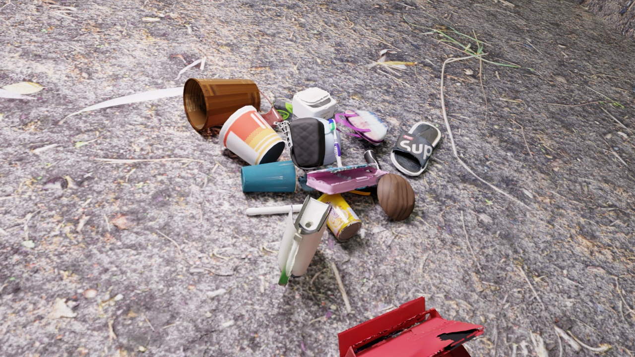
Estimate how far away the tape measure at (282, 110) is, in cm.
127.2
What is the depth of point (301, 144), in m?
1.03
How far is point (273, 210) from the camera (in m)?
1.03
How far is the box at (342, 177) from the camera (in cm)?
108.2
